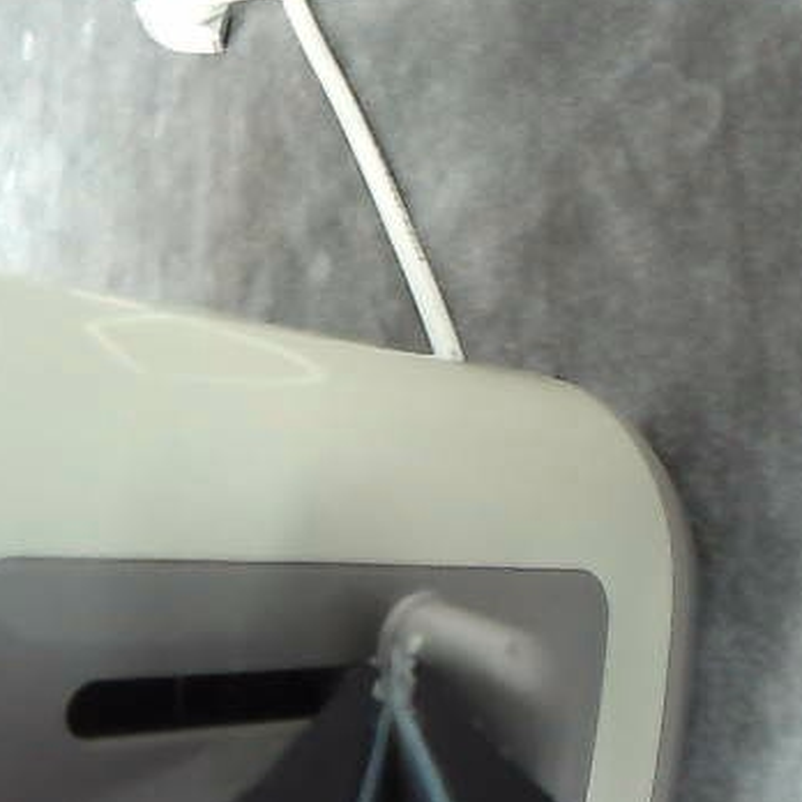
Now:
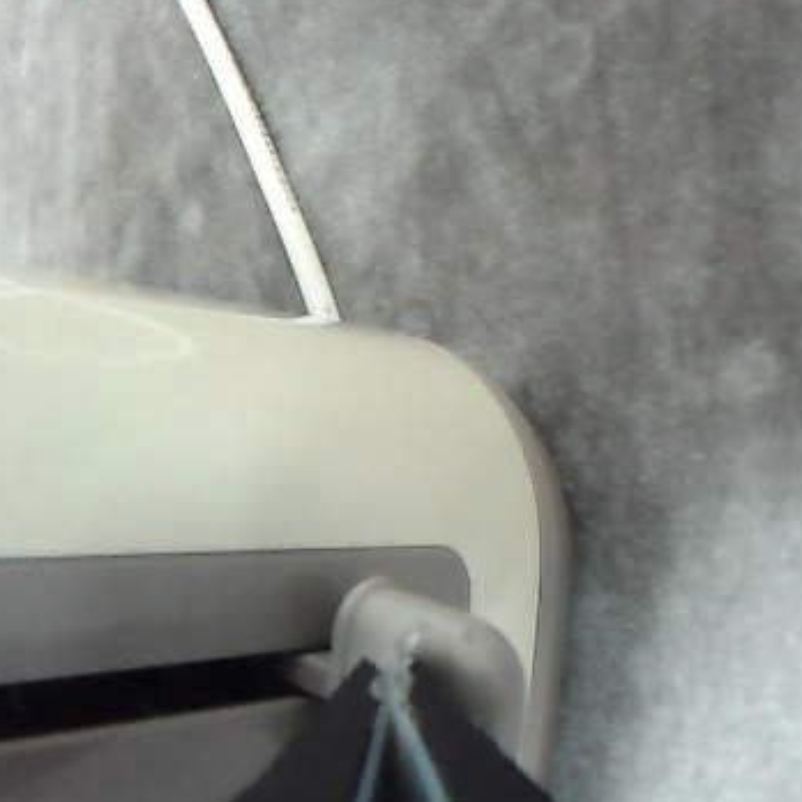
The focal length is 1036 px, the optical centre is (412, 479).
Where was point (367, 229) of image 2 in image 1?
[493, 277]
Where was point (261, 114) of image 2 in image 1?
[390, 170]
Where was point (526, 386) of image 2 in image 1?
[652, 424]
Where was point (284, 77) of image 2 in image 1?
[414, 136]
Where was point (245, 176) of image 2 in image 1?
[373, 228]
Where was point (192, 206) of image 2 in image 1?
[320, 257]
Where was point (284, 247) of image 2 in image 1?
[411, 294]
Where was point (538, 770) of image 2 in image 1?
[663, 797]
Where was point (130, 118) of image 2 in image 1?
[261, 176]
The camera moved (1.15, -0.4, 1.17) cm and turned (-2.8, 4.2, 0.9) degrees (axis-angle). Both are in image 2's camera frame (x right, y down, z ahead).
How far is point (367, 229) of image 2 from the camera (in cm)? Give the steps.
In image 1: (493, 277)
Lens distortion: small
Corrected for the turn = (493, 277) rotated by (2.8, -4.2, -0.9) degrees = (414, 224)
Shift in x = 414 - 367 = 47 px
Pixels from centre = 414 - 412 = 2 px
Depth = (focal length * move right - pixels from centre * move ahead) / shift = (1036 * 1.15 - 2 * 1.17) / 47 = (1191.4 - 2.34) / 47 = 1189.06 / 47 = 25.3 cm
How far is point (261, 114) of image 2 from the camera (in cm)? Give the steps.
In image 1: (390, 170)
Lens distortion: small
Corrected for the turn = (390, 170) rotated by (2.8, -4.2, -0.9) degrees = (307, 113)
Shift in x = 307 - 261 = 46 px
Pixels from centre = 307 - 412 = -105 px
Depth = (focal length * move right - pixels from centre * move ahead) / shift = (1036 * 1.15 - (-105) * 1.17) / 46 = (1191.4 - (-122.85)) / 46 = 1314.25 / 46 = 28.6 cm
